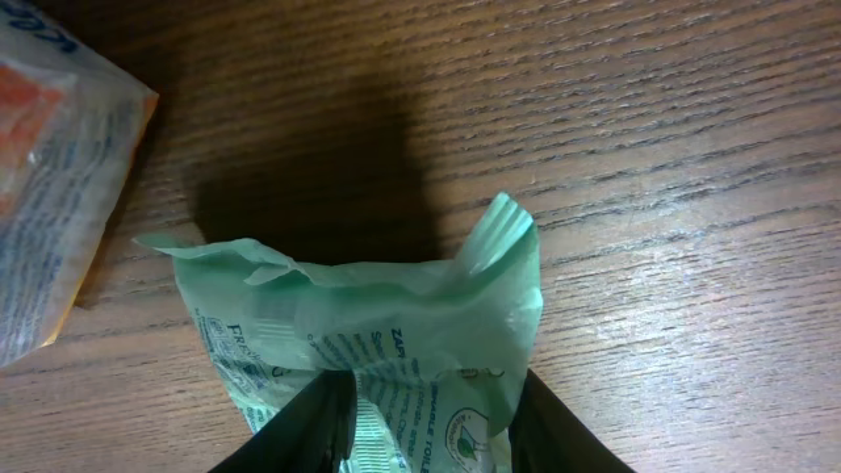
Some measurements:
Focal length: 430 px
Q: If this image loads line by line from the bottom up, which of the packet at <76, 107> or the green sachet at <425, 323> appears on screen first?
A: The green sachet
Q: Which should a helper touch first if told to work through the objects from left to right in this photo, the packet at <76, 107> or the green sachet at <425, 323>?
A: The packet
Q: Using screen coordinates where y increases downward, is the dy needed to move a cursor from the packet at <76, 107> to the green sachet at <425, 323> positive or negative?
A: Positive
